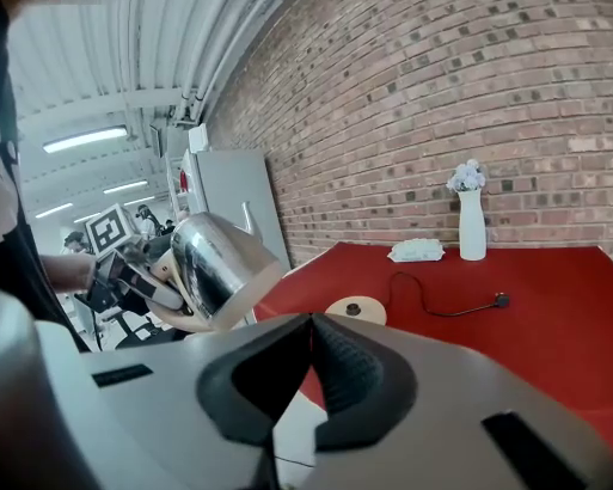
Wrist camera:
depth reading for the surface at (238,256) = 239 mm
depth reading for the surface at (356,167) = 827 mm
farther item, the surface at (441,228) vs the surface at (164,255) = the surface at (441,228)
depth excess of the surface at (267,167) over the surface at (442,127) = 907 mm
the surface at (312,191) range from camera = 1115 mm
